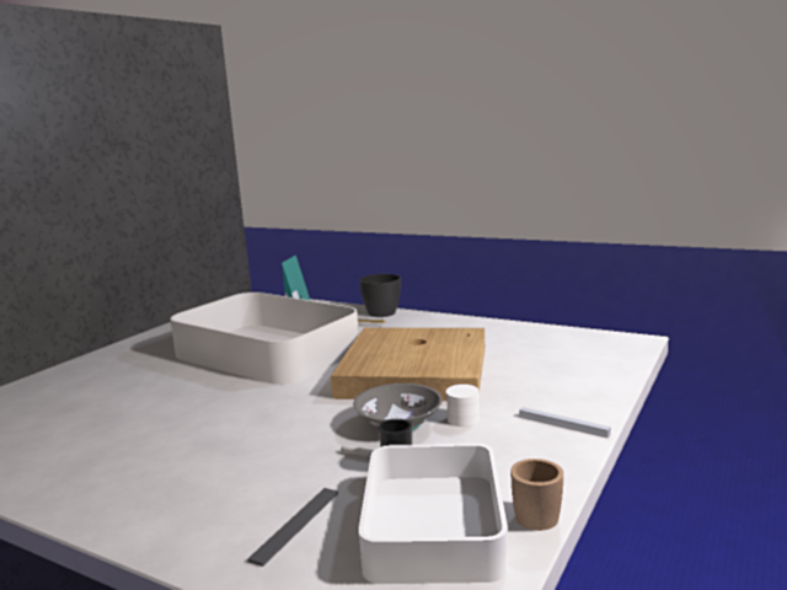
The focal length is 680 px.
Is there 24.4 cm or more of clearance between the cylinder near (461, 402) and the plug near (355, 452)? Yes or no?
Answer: No
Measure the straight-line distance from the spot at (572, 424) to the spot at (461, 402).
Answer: 13.0 cm
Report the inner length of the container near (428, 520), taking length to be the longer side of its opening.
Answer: 15.2 cm
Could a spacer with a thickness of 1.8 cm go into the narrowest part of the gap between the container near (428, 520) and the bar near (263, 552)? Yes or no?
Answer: Yes
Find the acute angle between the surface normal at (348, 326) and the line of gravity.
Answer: 90°
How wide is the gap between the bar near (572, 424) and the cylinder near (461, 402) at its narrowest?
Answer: 4.8 cm
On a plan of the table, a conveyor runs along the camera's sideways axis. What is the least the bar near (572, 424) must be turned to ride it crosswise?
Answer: 53°
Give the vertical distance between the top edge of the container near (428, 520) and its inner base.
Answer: 3.6 cm
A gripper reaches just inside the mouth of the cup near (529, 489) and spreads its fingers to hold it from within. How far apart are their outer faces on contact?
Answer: 3.9 cm
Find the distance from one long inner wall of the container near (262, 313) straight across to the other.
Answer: 18.1 cm
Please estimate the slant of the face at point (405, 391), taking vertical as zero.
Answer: 42°
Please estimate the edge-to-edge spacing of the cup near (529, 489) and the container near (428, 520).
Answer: 1.1 cm
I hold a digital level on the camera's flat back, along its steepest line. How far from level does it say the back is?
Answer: 75°
